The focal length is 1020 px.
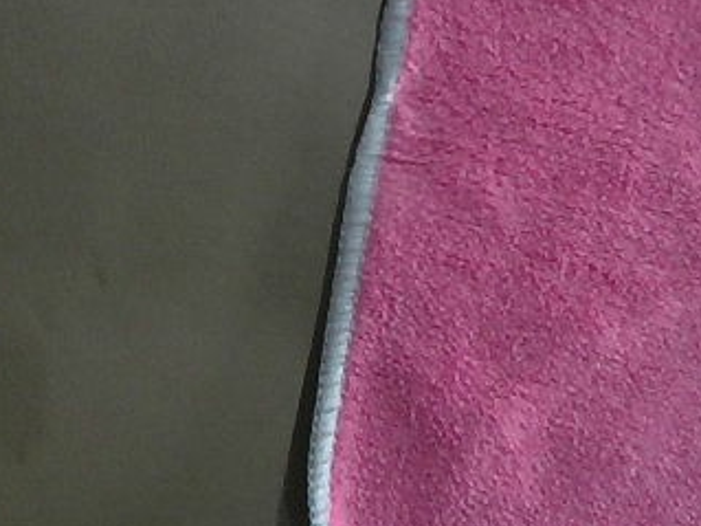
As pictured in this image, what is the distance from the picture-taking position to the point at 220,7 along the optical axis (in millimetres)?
220

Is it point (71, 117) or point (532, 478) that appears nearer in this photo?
point (71, 117)

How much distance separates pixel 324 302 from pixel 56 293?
0.184ft

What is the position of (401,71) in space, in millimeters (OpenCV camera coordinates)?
(11, -43, 226)

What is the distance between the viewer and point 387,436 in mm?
231

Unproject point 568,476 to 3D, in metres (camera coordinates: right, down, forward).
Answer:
(0.051, 0.050, 0.240)

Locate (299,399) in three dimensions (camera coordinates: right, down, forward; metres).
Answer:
(-0.011, 0.030, 0.230)

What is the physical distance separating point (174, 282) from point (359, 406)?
0.159ft

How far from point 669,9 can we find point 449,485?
4.81 inches

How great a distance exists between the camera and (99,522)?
22.4 centimetres

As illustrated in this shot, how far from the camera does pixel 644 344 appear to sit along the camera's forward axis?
241mm

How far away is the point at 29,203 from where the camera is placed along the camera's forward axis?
21.6 cm

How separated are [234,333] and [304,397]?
0.021 meters

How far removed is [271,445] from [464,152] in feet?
0.254

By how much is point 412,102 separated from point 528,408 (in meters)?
0.075

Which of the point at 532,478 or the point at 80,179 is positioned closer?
the point at 80,179

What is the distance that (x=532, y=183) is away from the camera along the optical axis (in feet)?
0.763

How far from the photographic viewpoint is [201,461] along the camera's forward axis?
22.7 cm

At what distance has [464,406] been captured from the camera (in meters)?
0.233

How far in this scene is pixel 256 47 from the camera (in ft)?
0.727
